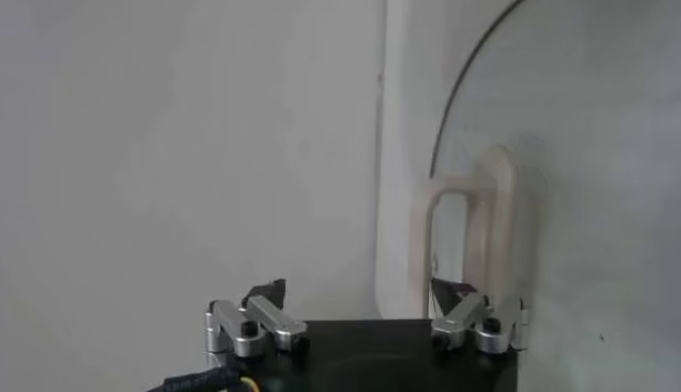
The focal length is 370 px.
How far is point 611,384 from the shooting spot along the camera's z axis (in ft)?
0.509

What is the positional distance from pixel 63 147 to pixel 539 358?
592 mm

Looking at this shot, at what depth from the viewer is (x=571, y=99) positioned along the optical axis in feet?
0.576

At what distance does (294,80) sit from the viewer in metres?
0.511

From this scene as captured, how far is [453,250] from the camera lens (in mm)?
296

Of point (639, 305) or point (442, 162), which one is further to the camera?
point (442, 162)

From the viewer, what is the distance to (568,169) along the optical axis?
178 millimetres

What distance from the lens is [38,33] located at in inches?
17.96

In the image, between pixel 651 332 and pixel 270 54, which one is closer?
pixel 651 332

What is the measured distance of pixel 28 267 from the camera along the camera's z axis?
0.530 m

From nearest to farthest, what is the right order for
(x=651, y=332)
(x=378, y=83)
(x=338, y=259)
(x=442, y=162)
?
(x=651, y=332) < (x=442, y=162) < (x=378, y=83) < (x=338, y=259)

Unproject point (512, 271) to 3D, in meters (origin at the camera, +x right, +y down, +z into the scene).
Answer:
(0.106, 0.046, 0.223)

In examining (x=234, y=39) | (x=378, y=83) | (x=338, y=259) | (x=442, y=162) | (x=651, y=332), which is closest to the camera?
(x=651, y=332)

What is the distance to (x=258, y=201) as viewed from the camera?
547 millimetres

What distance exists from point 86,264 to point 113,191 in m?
0.125

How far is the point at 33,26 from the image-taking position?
1.487ft

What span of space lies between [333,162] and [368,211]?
9.4 cm

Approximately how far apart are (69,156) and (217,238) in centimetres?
22.8

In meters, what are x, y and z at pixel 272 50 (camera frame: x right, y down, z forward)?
(-0.092, -0.198, 0.497)

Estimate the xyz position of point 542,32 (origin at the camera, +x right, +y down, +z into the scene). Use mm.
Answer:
(108, -87, 194)

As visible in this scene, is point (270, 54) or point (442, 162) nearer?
point (442, 162)

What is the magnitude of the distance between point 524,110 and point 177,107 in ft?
1.463

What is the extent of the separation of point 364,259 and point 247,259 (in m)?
0.186
